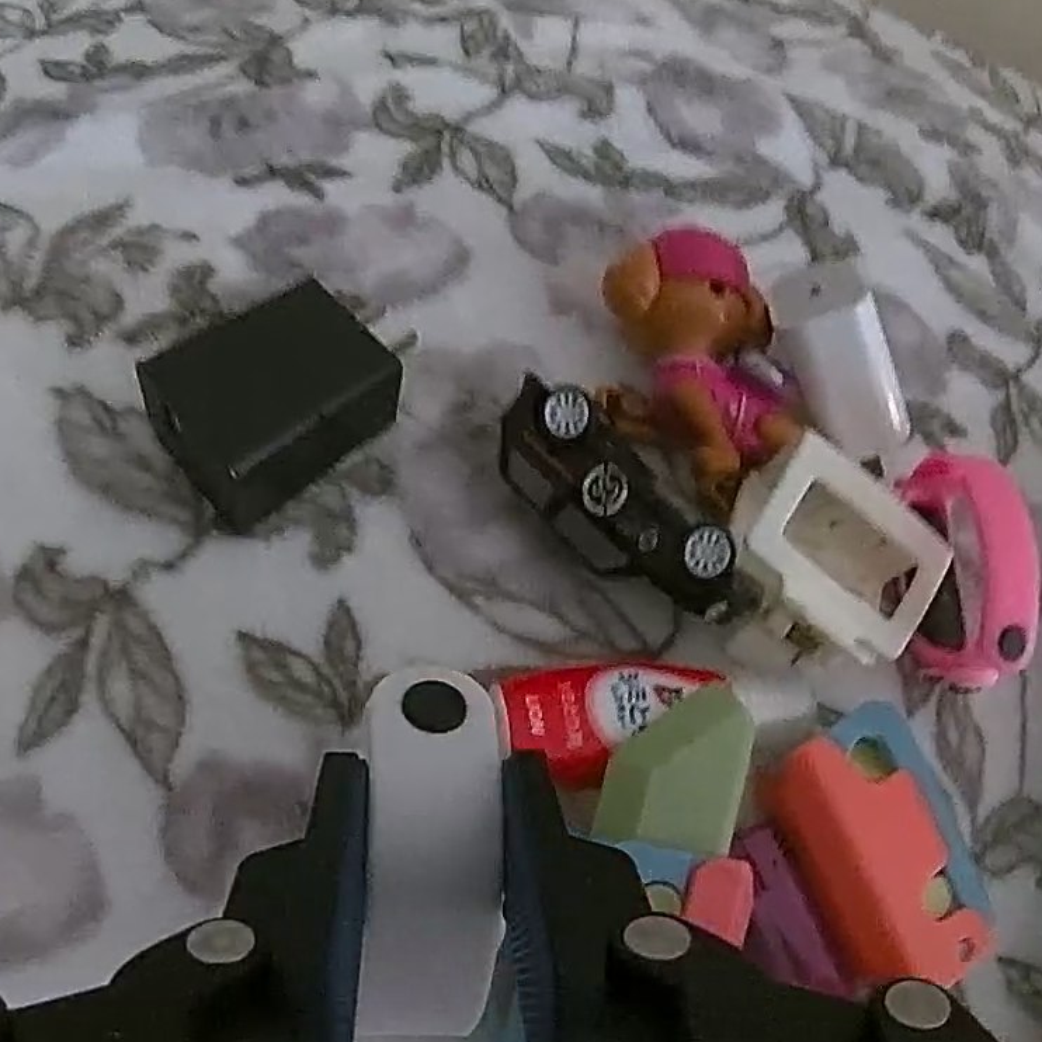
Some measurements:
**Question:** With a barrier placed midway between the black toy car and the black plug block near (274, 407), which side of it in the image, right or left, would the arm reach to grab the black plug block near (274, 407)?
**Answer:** left

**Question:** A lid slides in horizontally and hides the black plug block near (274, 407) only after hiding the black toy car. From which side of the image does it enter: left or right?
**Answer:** right

